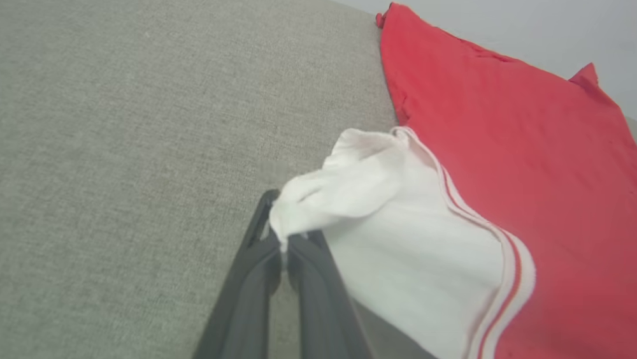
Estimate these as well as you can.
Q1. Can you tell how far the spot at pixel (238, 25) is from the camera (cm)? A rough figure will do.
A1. 28

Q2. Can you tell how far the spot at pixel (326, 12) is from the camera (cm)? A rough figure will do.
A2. 36

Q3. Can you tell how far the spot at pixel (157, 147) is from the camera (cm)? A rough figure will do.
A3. 18

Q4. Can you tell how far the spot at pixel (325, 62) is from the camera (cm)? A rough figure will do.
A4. 28

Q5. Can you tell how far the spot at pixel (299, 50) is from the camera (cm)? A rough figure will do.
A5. 28

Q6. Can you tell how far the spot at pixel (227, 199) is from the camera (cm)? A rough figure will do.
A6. 17

